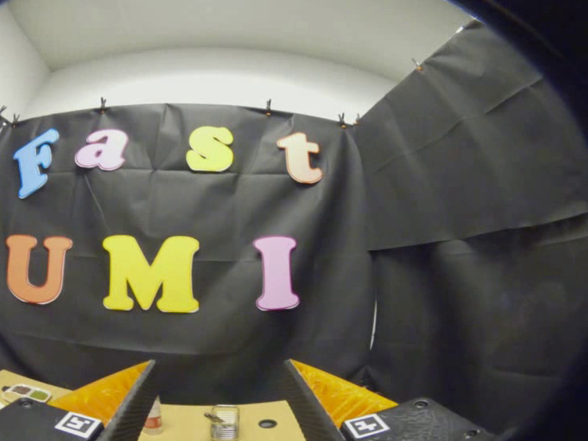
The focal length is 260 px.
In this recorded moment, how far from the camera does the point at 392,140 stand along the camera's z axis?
3.265 ft

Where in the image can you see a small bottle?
(153,417)

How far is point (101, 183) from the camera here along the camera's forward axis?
2.569 ft

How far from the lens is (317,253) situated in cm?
100.8

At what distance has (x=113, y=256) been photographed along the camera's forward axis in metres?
0.738

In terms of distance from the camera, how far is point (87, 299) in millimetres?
651

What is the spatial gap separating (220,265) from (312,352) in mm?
545

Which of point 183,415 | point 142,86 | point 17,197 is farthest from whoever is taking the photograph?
point 142,86

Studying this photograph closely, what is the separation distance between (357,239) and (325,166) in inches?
15.30

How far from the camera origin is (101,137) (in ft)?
2.724

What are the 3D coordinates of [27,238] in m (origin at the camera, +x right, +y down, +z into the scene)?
(-1.017, 0.038, 0.586)

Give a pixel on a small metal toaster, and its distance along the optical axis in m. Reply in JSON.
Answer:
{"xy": [228, 424], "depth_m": 0.434}

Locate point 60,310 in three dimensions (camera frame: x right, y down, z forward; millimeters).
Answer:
(-828, 360, 582)

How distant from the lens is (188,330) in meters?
0.764

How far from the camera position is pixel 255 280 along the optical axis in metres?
0.894

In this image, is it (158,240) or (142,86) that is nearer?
(158,240)

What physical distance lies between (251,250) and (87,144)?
900 millimetres

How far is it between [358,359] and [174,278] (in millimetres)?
839

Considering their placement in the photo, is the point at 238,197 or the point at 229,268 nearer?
the point at 229,268
